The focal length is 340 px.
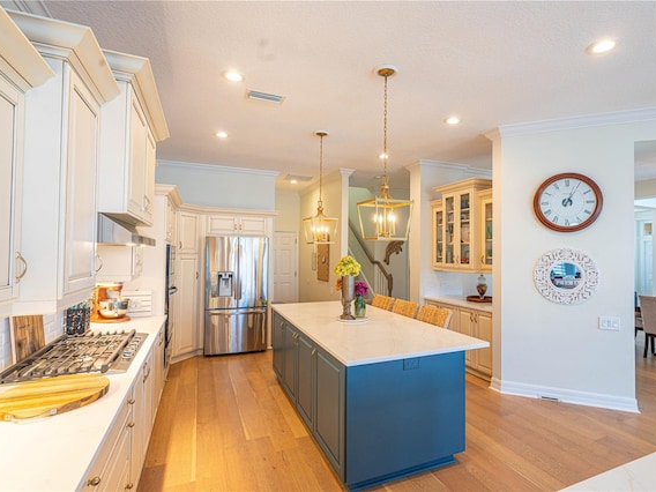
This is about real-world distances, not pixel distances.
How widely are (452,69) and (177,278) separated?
407cm

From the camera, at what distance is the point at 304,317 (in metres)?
3.24

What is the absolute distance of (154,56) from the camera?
7.68 ft

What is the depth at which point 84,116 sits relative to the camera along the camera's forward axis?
1.54m

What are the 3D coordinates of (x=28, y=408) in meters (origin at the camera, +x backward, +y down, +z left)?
(-1.33, 0.61, 1.13)

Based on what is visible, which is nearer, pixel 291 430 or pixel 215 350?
pixel 291 430

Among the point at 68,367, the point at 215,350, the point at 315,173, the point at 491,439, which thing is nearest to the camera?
the point at 68,367

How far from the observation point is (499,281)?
3.61 metres

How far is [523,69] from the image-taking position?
241 cm

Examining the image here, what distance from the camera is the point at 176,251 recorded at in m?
4.48

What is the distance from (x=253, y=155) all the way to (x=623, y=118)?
411 centimetres

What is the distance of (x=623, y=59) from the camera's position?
2.25 meters

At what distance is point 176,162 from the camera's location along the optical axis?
512 cm

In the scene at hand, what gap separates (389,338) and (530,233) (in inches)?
83.1

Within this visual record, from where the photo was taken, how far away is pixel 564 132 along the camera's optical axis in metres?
3.33

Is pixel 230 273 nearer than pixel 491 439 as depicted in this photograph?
No

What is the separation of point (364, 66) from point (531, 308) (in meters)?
2.85

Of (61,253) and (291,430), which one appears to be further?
(291,430)

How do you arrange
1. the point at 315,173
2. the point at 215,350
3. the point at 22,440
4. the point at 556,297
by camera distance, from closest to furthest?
the point at 22,440
the point at 556,297
the point at 215,350
the point at 315,173

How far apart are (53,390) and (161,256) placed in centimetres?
223

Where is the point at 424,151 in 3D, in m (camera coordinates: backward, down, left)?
(-4.45, -1.24, -1.27)

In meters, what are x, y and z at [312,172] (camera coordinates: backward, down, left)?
(-5.72, -1.23, 0.26)

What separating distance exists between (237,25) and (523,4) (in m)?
1.58
